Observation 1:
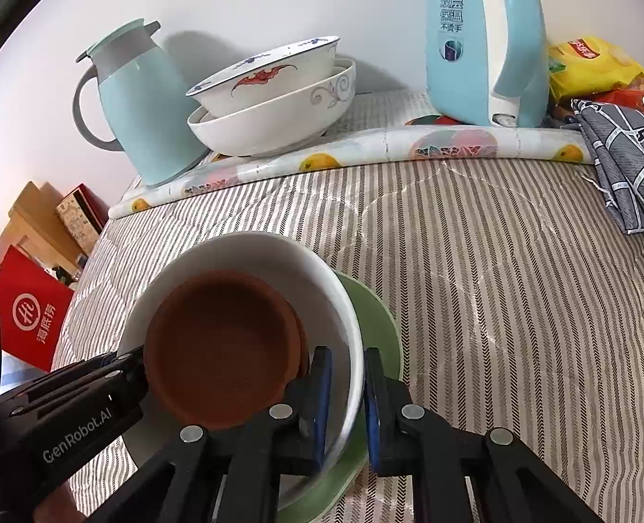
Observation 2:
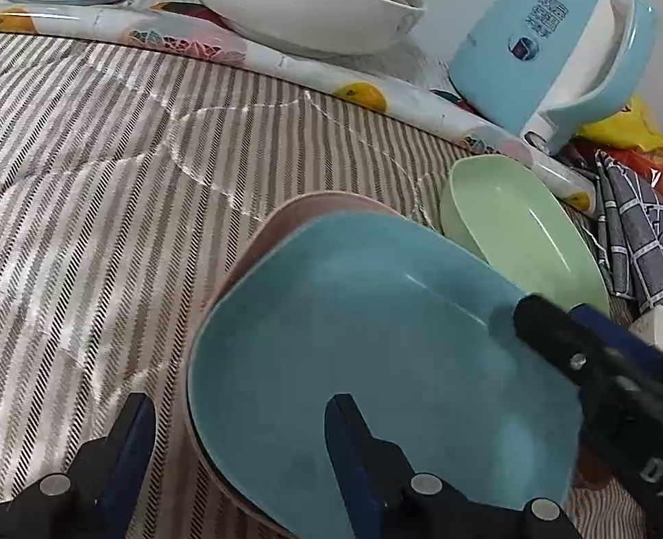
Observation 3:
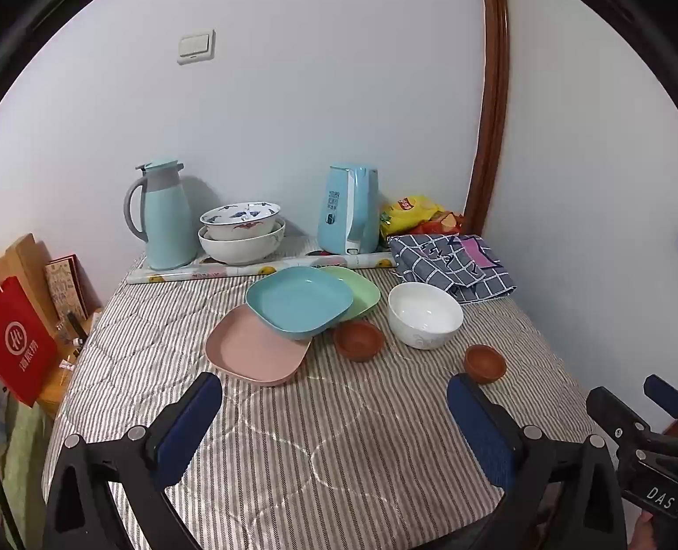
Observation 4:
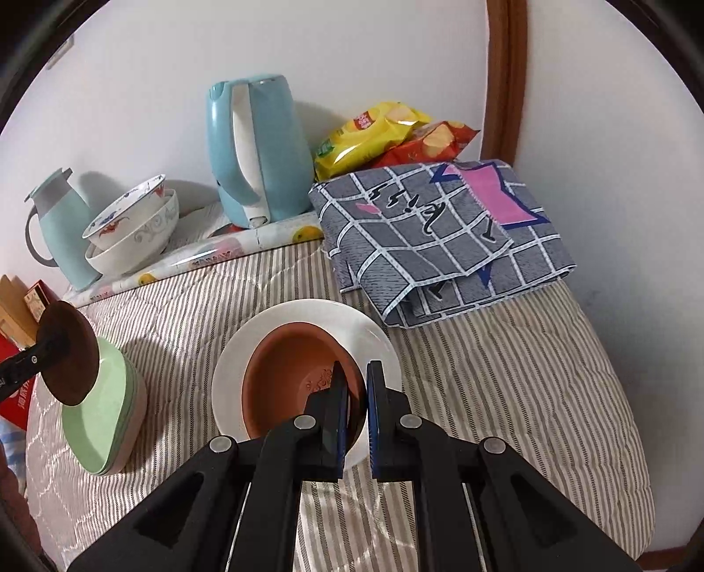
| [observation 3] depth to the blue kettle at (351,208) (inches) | 21.5 |
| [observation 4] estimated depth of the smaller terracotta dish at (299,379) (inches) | 5.1 |
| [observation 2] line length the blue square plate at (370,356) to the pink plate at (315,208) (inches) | 2.5 |
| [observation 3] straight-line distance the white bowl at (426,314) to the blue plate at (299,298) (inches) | 8.3 |
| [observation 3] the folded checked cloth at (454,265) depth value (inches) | 21.9 |
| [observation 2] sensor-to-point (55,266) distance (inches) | 5.5 |
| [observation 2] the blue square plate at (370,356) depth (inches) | 6.4 |
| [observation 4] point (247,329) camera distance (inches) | 7.2 |
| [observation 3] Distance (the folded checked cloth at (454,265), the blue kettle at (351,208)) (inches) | 10.0 |
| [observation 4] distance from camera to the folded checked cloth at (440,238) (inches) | 10.3 |
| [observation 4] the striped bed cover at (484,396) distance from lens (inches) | 7.7 |
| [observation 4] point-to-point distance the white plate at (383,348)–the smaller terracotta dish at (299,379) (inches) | 2.4 |
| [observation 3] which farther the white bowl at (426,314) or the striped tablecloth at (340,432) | white bowl |
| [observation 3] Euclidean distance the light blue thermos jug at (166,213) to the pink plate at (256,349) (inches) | 14.3 |
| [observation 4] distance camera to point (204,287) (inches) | 11.7 |
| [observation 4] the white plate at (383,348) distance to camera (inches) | 6.7 |
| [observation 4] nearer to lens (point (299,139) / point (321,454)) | point (321,454) |
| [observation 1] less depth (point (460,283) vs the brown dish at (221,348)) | brown dish at (221,348) |
